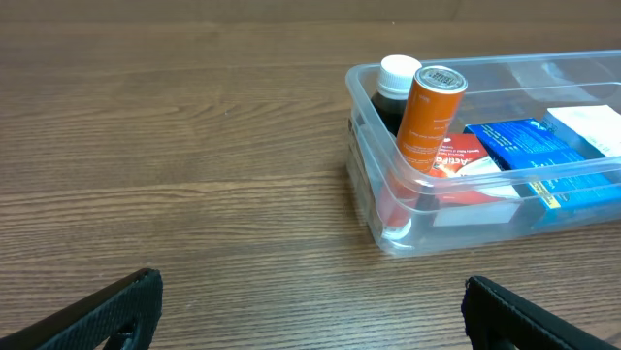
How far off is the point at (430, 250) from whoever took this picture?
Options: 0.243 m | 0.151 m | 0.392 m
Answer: 0.243 m
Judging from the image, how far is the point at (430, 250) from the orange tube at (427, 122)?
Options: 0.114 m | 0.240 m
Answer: 0.114 m
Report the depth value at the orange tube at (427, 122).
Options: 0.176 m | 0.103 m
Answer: 0.176 m
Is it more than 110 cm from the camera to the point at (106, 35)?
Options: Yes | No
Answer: No
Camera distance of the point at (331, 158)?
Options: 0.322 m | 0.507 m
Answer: 0.322 m
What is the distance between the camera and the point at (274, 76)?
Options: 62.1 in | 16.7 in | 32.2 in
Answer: 16.7 in
